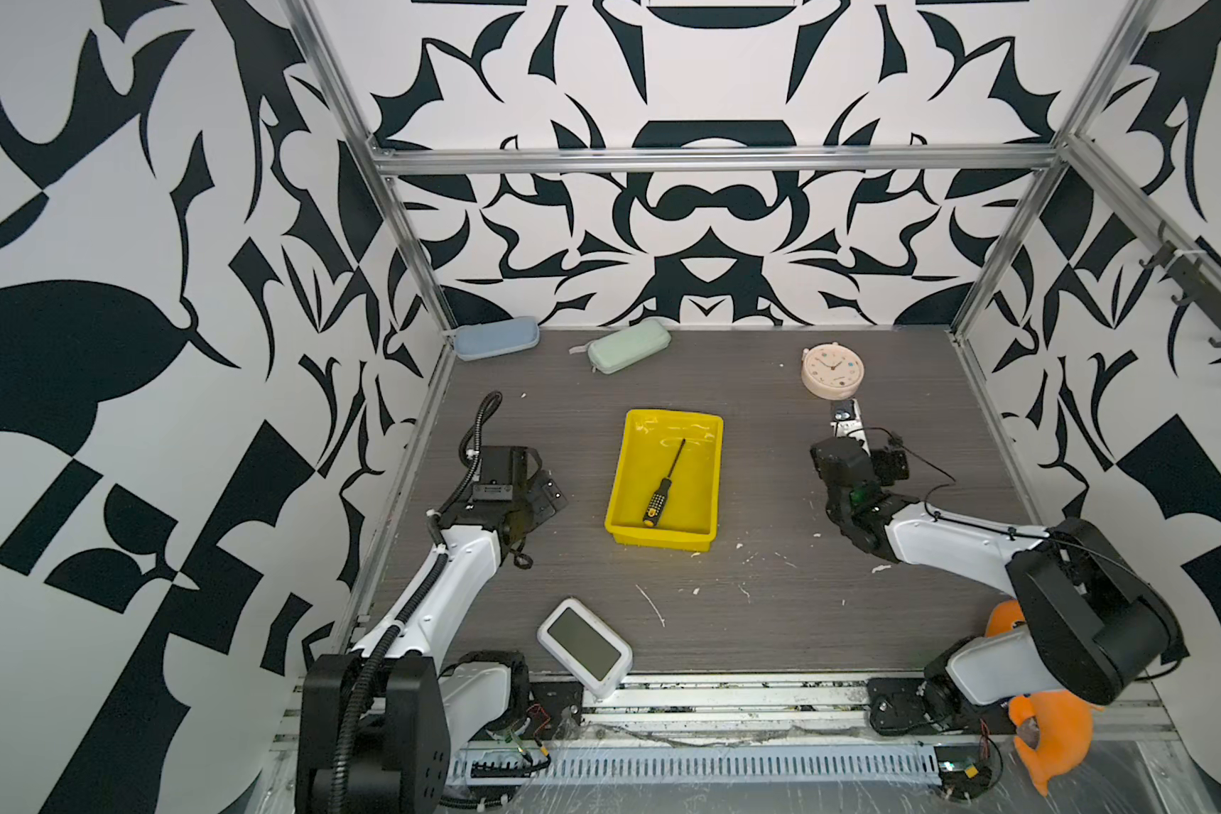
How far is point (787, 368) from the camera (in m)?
1.163
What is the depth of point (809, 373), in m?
1.110
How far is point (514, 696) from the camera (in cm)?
67.3
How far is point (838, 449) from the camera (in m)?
0.711
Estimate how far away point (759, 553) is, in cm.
90.4
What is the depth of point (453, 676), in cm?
59.4
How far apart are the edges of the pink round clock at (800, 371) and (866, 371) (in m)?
0.139
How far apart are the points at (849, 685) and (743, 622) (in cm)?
17.3
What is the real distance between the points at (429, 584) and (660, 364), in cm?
74.6
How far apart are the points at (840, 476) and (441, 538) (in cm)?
47.7
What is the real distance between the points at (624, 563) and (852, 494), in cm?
40.6
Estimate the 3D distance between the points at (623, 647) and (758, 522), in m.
0.309
